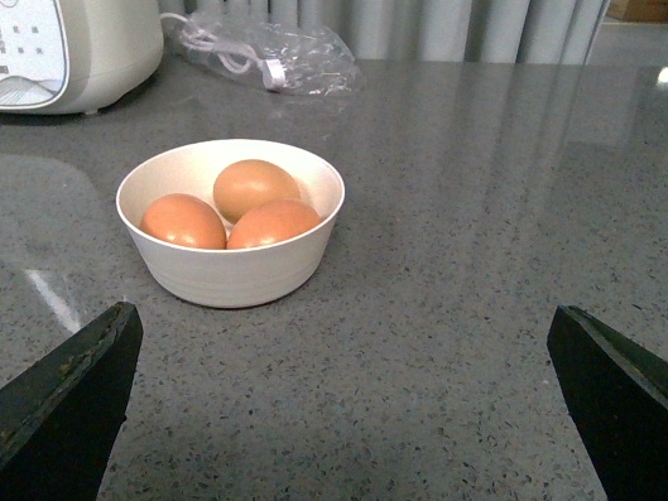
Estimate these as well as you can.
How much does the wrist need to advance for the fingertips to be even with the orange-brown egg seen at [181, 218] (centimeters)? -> 13.5 cm
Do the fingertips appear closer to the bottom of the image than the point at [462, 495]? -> No
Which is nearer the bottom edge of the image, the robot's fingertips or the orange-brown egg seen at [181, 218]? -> The robot's fingertips
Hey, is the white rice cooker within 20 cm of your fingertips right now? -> No
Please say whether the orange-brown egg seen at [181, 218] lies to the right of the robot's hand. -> No
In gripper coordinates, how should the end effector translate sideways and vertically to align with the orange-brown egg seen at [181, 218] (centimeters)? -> 6.4 cm to the left, 6.0 cm down
